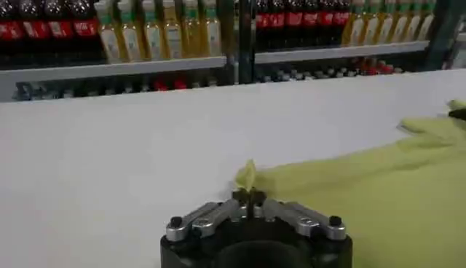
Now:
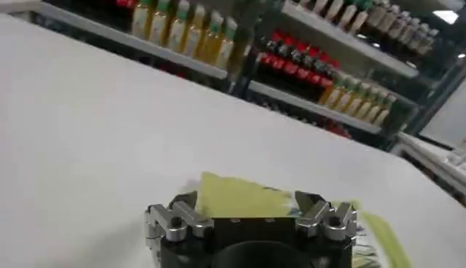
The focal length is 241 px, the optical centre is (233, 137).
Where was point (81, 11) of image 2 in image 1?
[51, 61]
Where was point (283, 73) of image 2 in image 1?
[288, 29]
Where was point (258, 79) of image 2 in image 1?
[263, 49]
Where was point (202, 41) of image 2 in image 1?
[184, 35]
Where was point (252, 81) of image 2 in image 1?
[256, 54]
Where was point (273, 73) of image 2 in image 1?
[276, 34]
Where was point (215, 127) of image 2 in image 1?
[229, 142]
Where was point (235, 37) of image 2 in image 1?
[218, 12]
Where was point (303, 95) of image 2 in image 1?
[321, 43]
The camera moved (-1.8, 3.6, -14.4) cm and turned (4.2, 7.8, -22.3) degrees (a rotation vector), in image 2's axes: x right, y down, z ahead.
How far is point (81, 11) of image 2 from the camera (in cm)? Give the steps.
In image 1: (51, 61)
Lens distortion: small
Corrected for the turn = (51, 61) rotated by (-4.2, -7.8, 22.3) degrees = (46, -2)
Parallax in x = 46 − 81 = -35 px
Pixels from centre = 46 − 233 = -187 px
Depth = (focal length × move right − pixels from centre × move ahead) ÷ parallax = (241 × (-1.8) − (-187) × (-14.4)) ÷ (-35) = (-433.8 − 2692.8) ÷ (-35) = -3126.6 ÷ (-35) = 89.3 cm
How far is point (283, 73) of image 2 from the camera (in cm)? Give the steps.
In image 1: (288, 29)
Lens distortion: small
Corrected for the turn = (288, 29) rotated by (-4.2, -7.8, 22.3) degrees = (285, 73)
Parallax in x = 285 − 283 = 2 px, too small to triangulate
Estimated depth ≈ 116.1 cm
